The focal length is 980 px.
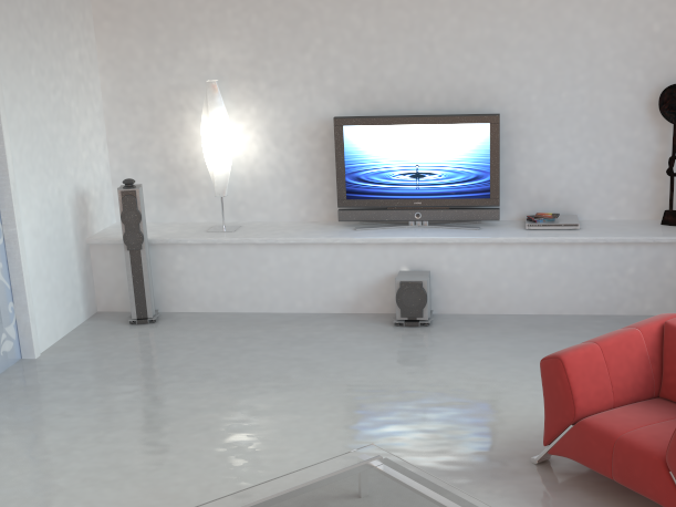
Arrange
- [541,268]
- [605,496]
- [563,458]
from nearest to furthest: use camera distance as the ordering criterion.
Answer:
[605,496] → [563,458] → [541,268]

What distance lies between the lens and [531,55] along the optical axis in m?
7.96

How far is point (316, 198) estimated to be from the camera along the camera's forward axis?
337 inches

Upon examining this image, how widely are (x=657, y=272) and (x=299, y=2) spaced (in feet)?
11.9

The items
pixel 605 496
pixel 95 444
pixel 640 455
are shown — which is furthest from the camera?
pixel 95 444

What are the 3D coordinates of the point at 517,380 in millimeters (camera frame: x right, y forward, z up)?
(1201, 6488, -848)

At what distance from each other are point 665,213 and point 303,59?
3237 mm

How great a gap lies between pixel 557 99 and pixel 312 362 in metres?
3.01

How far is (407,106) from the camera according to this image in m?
8.24

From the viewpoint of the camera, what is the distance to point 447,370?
6.73 metres

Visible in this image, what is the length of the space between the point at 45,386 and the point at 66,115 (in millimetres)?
2345

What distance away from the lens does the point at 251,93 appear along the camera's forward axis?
27.7 feet

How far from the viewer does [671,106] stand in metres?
7.68

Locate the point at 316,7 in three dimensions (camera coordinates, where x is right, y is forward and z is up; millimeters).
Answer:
(-167, 8176, 2014)

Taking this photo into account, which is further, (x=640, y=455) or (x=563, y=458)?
(x=563, y=458)

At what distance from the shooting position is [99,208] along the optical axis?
859cm

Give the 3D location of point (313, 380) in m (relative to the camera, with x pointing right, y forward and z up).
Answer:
(-0.16, 6.68, -0.87)

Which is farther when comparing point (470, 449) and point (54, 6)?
point (54, 6)

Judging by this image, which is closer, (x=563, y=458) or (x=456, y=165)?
(x=563, y=458)

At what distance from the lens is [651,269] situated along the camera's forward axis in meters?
7.61

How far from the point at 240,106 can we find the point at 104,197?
1.44 meters

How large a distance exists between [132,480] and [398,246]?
3304 mm

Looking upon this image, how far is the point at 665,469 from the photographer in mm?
4413
